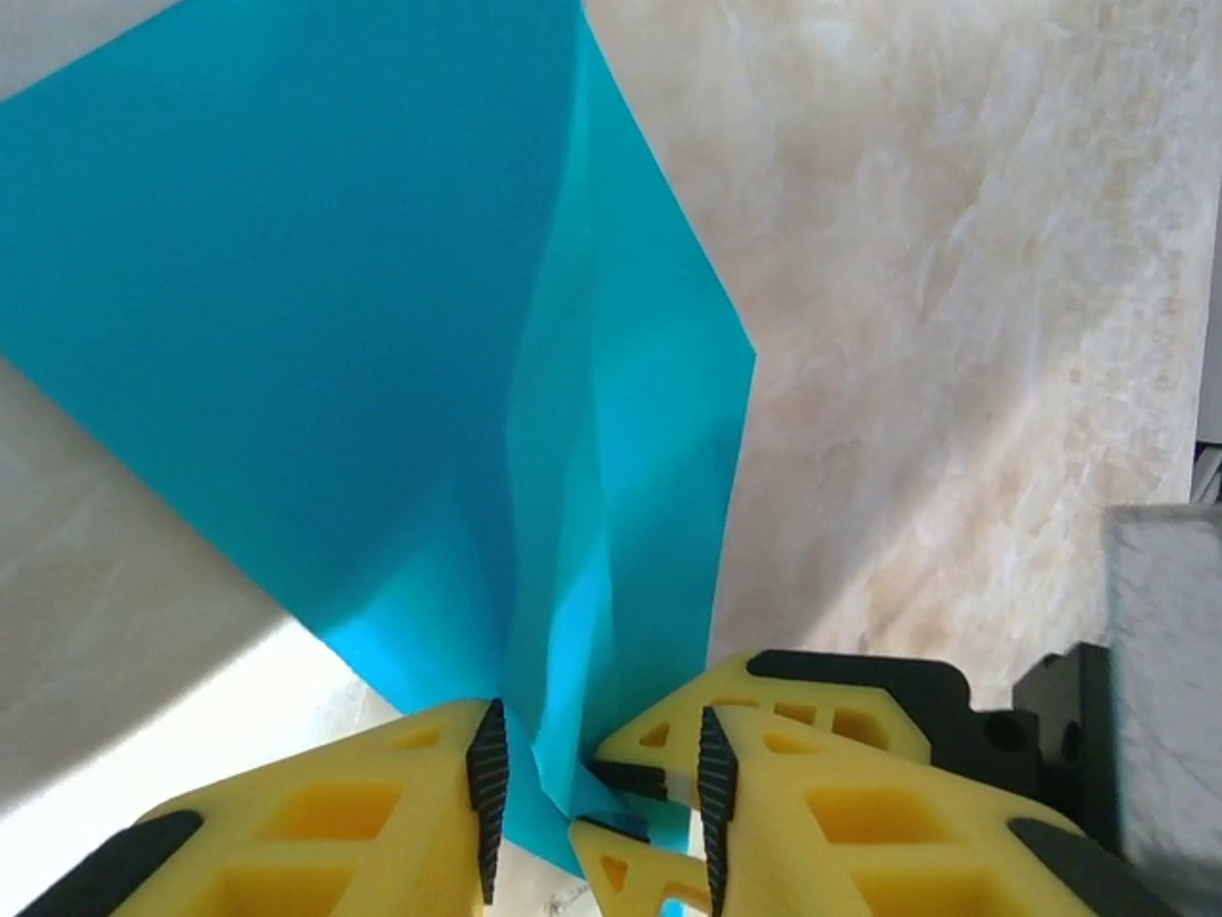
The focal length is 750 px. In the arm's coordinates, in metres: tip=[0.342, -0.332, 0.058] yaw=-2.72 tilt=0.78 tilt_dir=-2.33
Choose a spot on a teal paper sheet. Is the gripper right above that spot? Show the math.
Teal paper sheet: at (358, 266)
Where the gripper would land: (443, 643)
Error right in the picture ≈ -0.012 m
Error up in the picture ≈ 0.058 m
Picture right, in the arm's axes = (cos(yaw), sin(yaw)) = (cos(-2.72), sin(-2.72)) = (-0.912, -0.409)
Picture up, in the arm's axes = (-sin(yaw), cos(yaw)) = (0.409, -0.912)
Move = error right × picture right + error up × picture up = -0.012 × (-0.912, -0.409) + 0.058 × (0.409, -0.912) = (0.035, -0.048) m
Goal = tip + move = (0.342, -0.332) + (0.035, -0.048) = (0.377, -0.380) m
Length of the move = √(0.035² + (-0.048)²) = 0.059 m
Lined up (within 0.02 m)? 0.059 ≥ 0.02, so no
